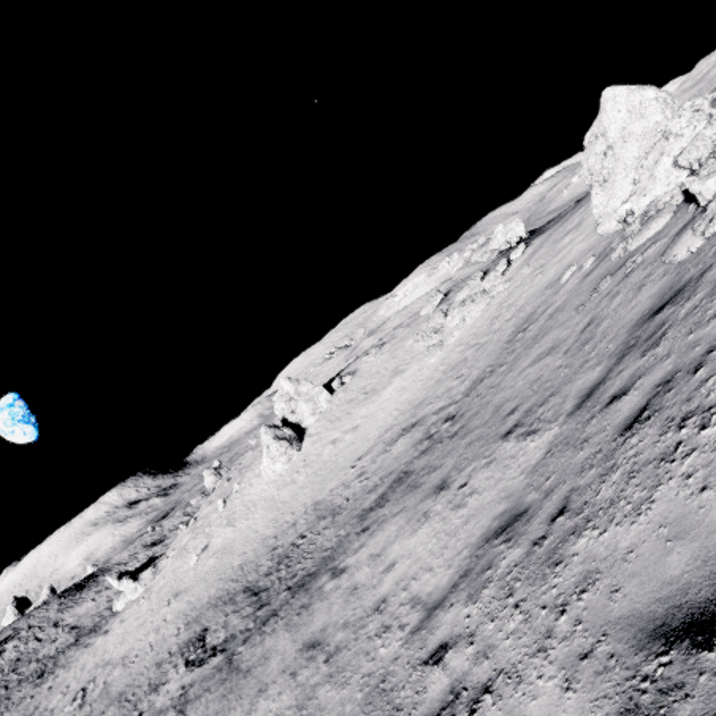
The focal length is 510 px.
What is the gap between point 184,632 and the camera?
20.9m

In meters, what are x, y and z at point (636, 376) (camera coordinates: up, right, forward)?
(-0.27, 3.80, 6.63)

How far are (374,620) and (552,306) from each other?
413 inches

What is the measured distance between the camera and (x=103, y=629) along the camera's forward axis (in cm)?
3679

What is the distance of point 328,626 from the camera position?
1054 cm

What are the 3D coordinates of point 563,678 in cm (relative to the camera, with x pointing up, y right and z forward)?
(-266, 170, 381)

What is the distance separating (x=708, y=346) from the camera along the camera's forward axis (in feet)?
17.6

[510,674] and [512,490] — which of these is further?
[512,490]

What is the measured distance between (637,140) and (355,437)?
16.8m

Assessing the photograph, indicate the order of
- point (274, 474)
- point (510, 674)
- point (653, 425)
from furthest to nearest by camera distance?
point (274, 474) > point (653, 425) > point (510, 674)

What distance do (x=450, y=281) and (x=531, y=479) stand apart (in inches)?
1496

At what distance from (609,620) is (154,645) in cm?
2414

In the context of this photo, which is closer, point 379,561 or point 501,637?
point 501,637

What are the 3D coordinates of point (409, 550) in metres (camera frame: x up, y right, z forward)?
(-3.93, 1.06, 9.86)

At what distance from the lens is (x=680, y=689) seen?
284cm

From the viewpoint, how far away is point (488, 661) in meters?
4.94

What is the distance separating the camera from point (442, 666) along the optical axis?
5737 millimetres

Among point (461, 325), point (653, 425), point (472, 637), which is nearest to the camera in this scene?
point (653, 425)

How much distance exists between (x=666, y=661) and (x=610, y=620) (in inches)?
28.6

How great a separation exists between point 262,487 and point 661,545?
27324mm

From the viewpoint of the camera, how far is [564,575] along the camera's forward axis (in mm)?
4765

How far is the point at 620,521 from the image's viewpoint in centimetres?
456
